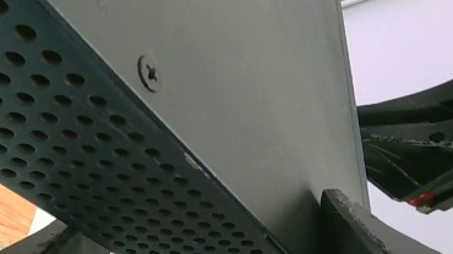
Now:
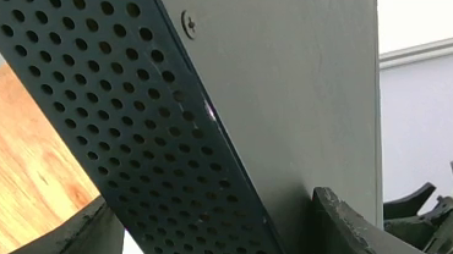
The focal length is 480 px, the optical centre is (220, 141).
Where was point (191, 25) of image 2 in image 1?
moved
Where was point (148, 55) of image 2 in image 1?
moved
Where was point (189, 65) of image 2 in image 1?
moved
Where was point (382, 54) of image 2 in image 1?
out of view
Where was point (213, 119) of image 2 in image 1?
moved
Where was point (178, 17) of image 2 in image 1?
moved
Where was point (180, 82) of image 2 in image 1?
moved
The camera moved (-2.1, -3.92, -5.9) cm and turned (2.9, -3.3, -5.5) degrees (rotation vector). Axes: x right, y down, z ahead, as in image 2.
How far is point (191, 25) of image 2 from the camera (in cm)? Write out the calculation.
Same point in image 1: it moved, so can't triangulate
Depth by eye: about 10.2 cm
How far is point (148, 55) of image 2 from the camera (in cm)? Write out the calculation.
Same point in image 1: it moved, so can't triangulate
Depth by eye: about 9.8 cm
